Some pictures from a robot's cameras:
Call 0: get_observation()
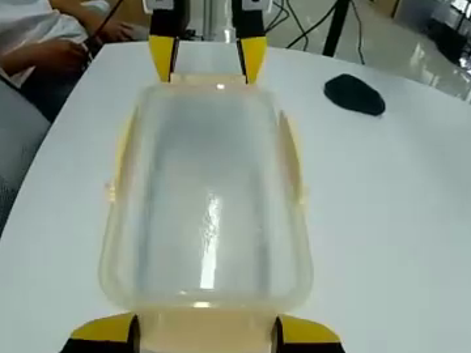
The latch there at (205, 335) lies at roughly 4.2 inches from the camera.
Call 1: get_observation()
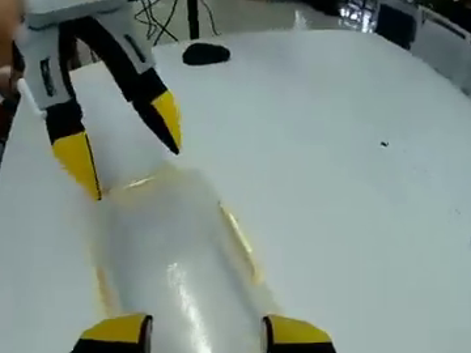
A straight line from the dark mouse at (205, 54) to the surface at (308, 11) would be 171.3 inches long.
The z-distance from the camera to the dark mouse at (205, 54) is 21.2 inches.
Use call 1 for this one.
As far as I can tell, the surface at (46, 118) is 5.7 inches from the camera.
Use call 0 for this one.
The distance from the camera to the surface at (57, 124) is 12.0 inches.
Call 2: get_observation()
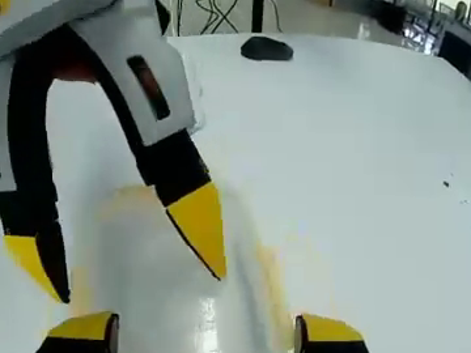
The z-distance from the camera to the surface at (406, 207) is 10.9 inches.
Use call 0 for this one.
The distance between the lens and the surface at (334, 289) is 8.9 inches.
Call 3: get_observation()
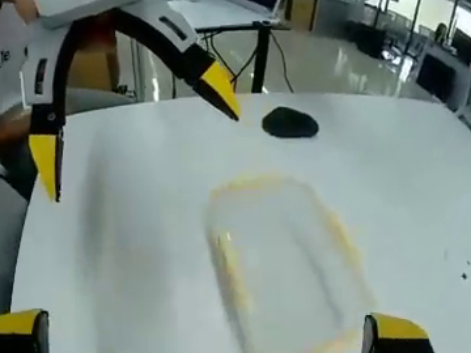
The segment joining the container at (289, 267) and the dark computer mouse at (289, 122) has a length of 10.5 inches.
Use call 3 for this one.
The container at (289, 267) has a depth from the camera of 11.5 inches.
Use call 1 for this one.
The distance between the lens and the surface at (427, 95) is 21.6 inches.
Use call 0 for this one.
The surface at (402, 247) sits 10.1 inches from the camera.
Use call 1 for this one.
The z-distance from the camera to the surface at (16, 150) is 13.9 inches.
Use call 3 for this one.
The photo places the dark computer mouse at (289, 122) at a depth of 18.5 inches.
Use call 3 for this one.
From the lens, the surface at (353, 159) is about 17.8 inches away.
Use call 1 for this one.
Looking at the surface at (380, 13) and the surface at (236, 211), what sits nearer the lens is the surface at (236, 211).
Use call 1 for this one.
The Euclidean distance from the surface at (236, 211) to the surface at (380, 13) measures 166.6 inches.
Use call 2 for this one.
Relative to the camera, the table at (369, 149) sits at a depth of 13.2 inches.
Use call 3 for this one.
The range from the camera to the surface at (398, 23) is 141.2 inches.
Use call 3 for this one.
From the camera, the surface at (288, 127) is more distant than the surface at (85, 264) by 8.2 inches.
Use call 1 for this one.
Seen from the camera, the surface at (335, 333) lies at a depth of 8.5 inches.
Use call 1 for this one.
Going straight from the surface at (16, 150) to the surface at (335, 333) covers 20.3 inches.
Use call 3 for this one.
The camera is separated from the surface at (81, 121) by 18.0 inches.
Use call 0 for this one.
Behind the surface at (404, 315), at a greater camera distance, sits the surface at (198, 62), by 8.0 inches.
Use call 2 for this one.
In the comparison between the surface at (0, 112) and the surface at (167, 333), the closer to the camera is the surface at (0, 112).
